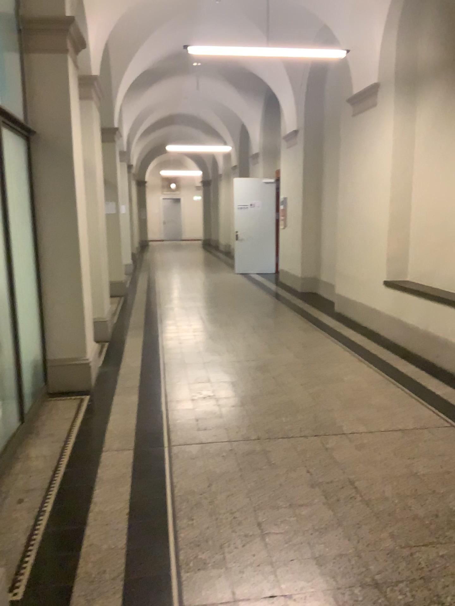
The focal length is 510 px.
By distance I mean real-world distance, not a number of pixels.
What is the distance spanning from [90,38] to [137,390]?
344 centimetres

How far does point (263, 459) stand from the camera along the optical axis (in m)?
3.14

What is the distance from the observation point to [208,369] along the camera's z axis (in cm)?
480

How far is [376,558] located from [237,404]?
1.88 meters

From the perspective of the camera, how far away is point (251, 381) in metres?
4.52

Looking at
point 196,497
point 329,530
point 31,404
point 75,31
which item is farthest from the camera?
point 75,31

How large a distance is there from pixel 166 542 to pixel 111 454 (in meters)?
0.98

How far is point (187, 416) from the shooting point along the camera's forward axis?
3.78 meters

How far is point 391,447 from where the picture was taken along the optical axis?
3275 mm

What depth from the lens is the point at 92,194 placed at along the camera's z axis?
190 inches

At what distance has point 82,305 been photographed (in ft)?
14.9

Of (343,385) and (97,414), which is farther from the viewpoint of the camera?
(343,385)

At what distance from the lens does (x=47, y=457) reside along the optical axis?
3.18m

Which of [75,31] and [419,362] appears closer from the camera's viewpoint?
[75,31]

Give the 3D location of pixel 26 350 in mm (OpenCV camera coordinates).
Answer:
(-1406, 379, 3555)

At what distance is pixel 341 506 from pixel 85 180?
11.5 feet

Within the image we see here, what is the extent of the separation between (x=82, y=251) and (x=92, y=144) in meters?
1.08

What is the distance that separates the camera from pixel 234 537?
7.87 ft

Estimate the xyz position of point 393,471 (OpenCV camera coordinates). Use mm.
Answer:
(979, 1026, 2973)

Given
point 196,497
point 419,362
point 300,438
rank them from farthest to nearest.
point 419,362, point 300,438, point 196,497

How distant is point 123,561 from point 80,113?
3.66 metres

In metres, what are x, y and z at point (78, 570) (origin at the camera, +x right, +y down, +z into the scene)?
(-0.64, 1.18, 2.19)
